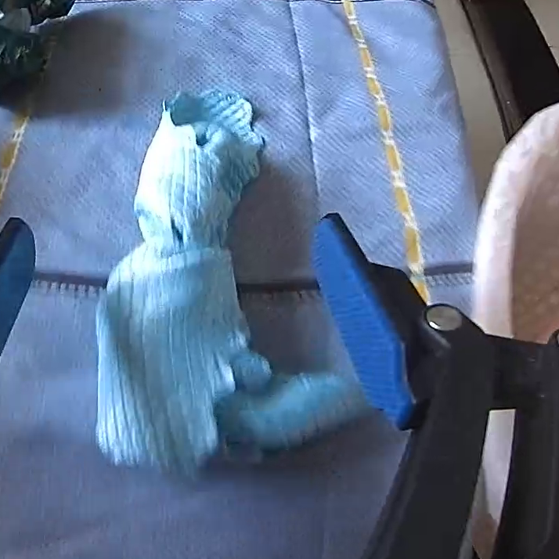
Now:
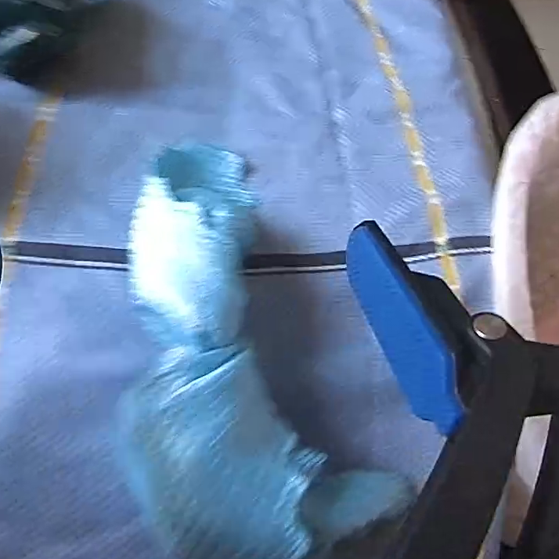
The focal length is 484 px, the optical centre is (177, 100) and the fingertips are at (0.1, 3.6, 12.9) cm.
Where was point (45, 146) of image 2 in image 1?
[15, 168]
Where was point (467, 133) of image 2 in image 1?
[453, 151]
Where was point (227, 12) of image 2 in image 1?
[205, 27]
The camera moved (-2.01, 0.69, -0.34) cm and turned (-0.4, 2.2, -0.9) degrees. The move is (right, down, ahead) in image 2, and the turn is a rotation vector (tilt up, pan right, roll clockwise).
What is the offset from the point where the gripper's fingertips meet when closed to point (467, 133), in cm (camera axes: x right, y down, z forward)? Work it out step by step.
Same point in image 1: (453, 151)
Lens distortion: too large to triangulate
Depth by eye ≈ 19.1 cm
Right of the camera ≈ 13.2 cm
Down from the camera ≈ 1.5 cm
From the fingertips = (right, down, depth) - fingertips = (13.2, 1.5, 19.1) - (0.1, 3.6, 12.9) = (13.1, -2.1, 6.2) cm
Between the fingers? no
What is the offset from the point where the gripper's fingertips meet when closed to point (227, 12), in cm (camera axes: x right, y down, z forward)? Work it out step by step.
Same point in image 1: (205, 27)
Lens distortion: small
Corrected for the turn = (205, 27) rotated by (0.4, -2.2, 0.9) degrees = (188, 24)
Disparity in x = 188 - 227 = -39 px
Pixels from centre = 188 - 177 = 11 px
Depth = (focal length * move right - pixels from centre * move ahead) / disparity = (484 * (-2.01) - 11 * (-0.34)) / (-39) = (-972.84 - (-3.74)) / (-39) = -969.1 / (-39) = 24.8 cm
Right of the camera = (x - centre x) * depth / focal length = (227 - 177) * 24.8 / 484 = 2.6 cm
Down from the camera = (y - centre y) * depth / focal length = (12 - 100) * 24.8 / 484 = -4.5 cm
From the fingertips = (right, down, depth) - fingertips = (2.6, -4.5, 24.8) - (0.1, 3.6, 12.9) = (2.5, -8.1, 11.9) cm
Between the fingers? no
